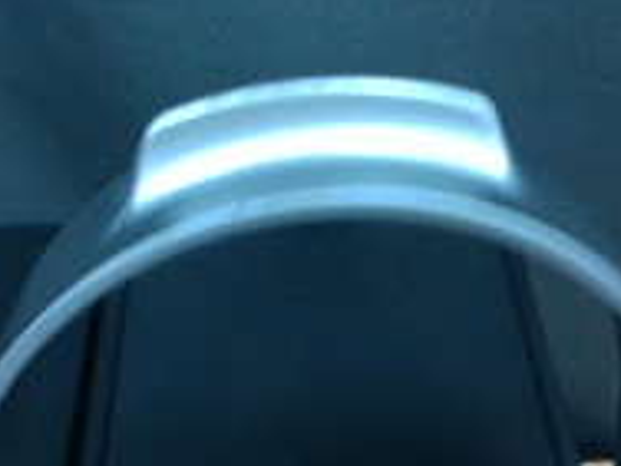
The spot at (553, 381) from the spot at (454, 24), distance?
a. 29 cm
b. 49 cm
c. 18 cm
c
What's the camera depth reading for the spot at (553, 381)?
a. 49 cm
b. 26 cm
b
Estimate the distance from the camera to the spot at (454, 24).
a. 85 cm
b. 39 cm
b
